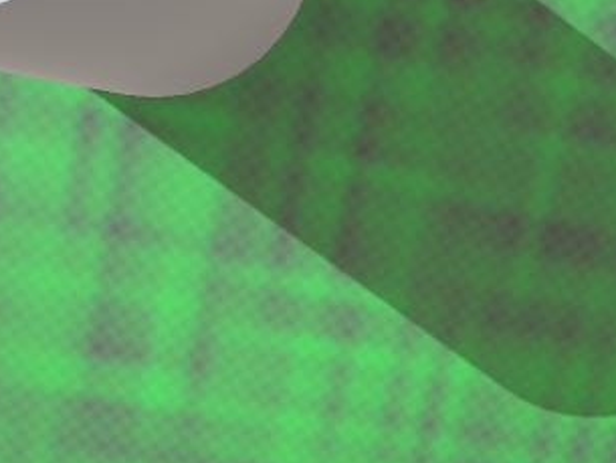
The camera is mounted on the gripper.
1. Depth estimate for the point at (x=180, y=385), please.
It's 11.2 cm away.
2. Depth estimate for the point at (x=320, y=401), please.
The camera is 11.2 cm from the point at (x=320, y=401).
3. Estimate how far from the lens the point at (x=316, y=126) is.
I'd estimate 10.8 cm.
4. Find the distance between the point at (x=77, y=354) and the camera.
The depth is 11.2 cm.
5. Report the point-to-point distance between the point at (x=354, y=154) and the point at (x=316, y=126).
It comes to 0.6 cm.
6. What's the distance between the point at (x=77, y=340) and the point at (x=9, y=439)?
Somewhere around 1.7 cm.
